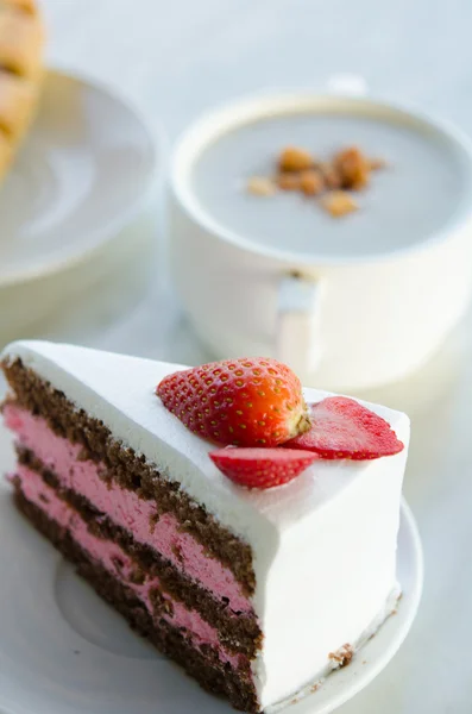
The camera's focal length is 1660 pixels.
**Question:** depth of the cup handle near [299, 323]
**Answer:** 446 millimetres

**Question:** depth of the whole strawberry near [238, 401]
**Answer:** 379 millimetres

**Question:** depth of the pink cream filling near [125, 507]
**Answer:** 425 millimetres

